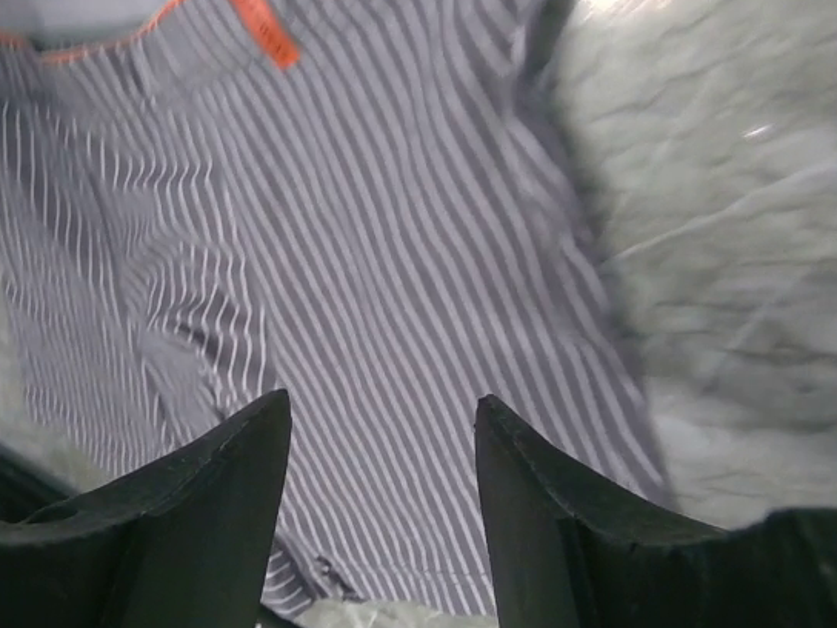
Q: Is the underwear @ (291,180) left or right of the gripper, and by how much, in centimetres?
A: About 3.3 centimetres to the left, I think.
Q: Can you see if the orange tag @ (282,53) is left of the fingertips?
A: yes
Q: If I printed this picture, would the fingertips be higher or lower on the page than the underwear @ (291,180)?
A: In the picture, the fingertips appear lower than the underwear @ (291,180).
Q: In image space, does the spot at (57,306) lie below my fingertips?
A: No.
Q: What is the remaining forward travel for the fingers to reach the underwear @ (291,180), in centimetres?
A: I'd say 9.0 centimetres.
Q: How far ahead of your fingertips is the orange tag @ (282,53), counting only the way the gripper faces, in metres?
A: I'd say 0.108 metres.
